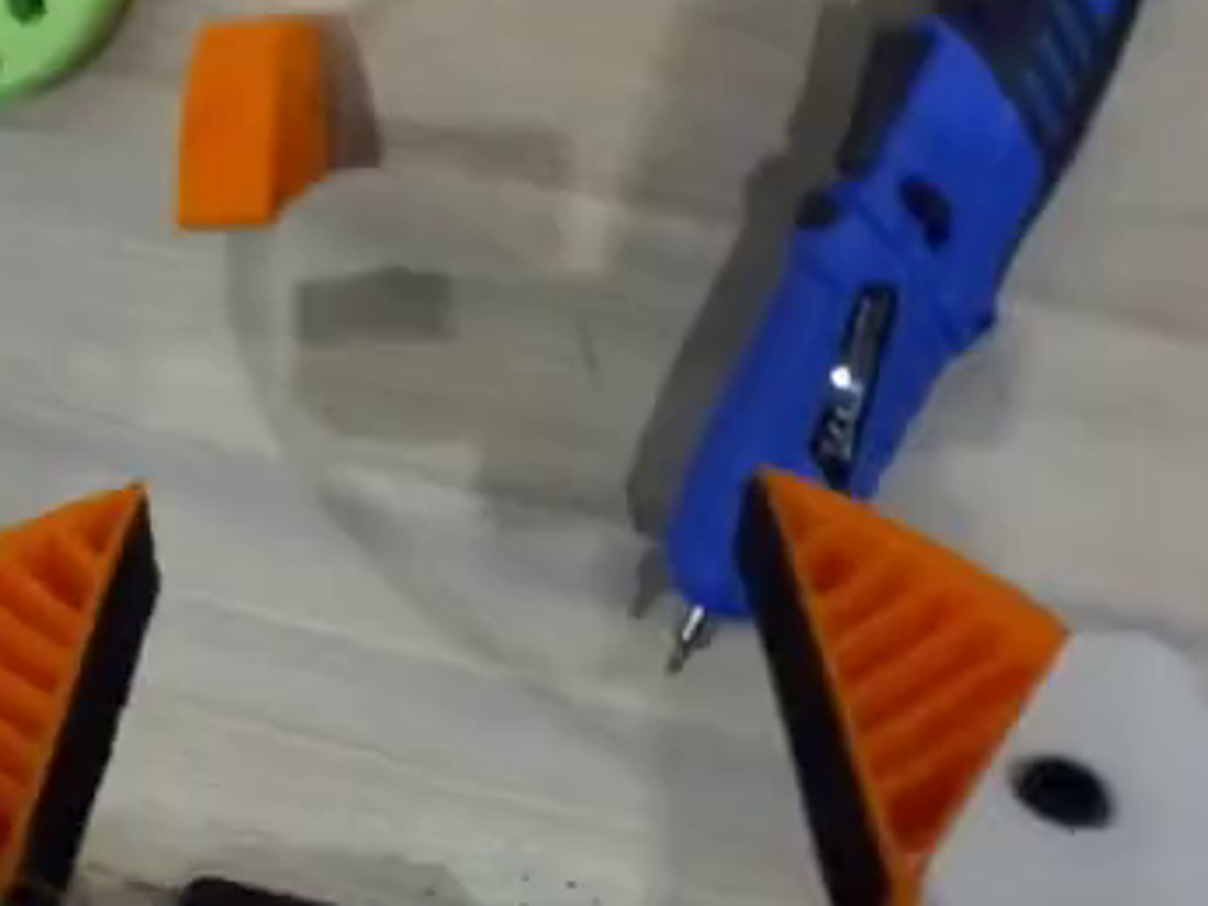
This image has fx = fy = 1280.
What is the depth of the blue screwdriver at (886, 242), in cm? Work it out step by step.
Real span ≈ 5.0 cm
Opposite edges: (803, 205), (997, 293)
Span in pixels = √((997 - 803)² + (293 - 205)²) = 213 px
Depth = focal length · real span / span in pixels = 1280 · 5.0 / 213 = 30.0 cm
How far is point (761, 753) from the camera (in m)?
0.392
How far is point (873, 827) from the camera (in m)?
0.120
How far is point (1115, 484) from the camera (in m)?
0.355
